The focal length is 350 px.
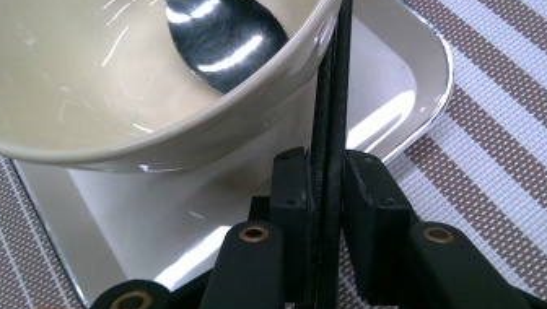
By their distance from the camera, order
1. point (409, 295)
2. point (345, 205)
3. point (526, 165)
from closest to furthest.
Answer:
point (409, 295) < point (345, 205) < point (526, 165)

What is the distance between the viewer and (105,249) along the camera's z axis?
5.47 inches

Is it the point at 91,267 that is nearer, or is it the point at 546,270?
the point at 546,270

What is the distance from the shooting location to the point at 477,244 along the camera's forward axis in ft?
0.376

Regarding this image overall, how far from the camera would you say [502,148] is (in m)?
0.122

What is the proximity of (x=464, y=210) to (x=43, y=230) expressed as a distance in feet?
0.537

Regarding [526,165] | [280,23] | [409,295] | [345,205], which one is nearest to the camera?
[409,295]

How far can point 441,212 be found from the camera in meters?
0.120

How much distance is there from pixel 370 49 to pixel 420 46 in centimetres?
2.1

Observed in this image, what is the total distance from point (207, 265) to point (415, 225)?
0.081m

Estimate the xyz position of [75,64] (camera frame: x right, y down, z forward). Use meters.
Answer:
(-0.074, -0.034, 0.136)

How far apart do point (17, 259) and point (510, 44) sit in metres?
0.214

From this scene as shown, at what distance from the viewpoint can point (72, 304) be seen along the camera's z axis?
0.445 feet

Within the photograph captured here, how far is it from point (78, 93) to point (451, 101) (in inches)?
5.48

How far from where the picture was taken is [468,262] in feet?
0.197

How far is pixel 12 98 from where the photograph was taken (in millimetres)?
104

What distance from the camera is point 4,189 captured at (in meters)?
0.157

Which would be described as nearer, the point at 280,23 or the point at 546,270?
the point at 546,270

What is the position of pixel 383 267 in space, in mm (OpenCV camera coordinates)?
(24, 25, 75)

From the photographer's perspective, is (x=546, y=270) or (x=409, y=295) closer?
(x=409, y=295)

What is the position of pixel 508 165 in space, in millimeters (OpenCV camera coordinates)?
(83, 4, 120)

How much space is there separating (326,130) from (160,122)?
0.070 m

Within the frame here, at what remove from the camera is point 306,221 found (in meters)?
0.076
